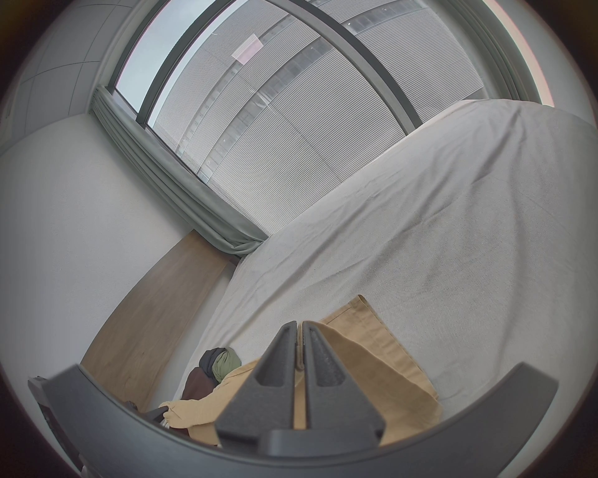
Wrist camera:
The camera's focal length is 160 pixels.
What's the camera depth reading for pixel (196, 126)?
Answer: About 92.6 cm from the camera.
What's the camera depth reading for pixel (255, 203)?
Answer: About 120.8 cm from the camera.
What's the camera depth reading for pixel (320, 248)?
Answer: About 54.5 cm from the camera.
What's the camera depth reading for pixel (255, 355)?
Answer: About 38.2 cm from the camera.
What's the camera depth reading for pixel (440, 186)?
Answer: About 31.7 cm from the camera.
What's the camera depth reading for pixel (411, 165)?
Answer: About 48.0 cm from the camera.
